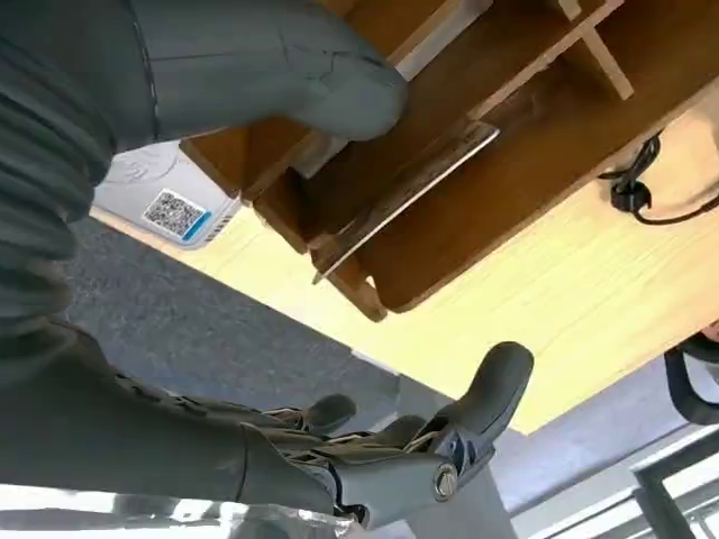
Question: Could you estimate how far the small white sensor at (x=169, y=201) is from the camera? [mm] Return JSON.
Answer: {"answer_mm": 244}

Question: how far is it the small white sensor at (x=169, y=201) to the wooden tray at (x=556, y=134)
[mm] Return JSON.
Answer: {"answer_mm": 181}

Question: Estimate the distance between the camera and point (x=626, y=290). [mm] Return JSON.
Answer: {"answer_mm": 409}

Question: how far away is point (x=626, y=290) from point (x=214, y=312)
[mm] Return JSON.
Answer: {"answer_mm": 1255}

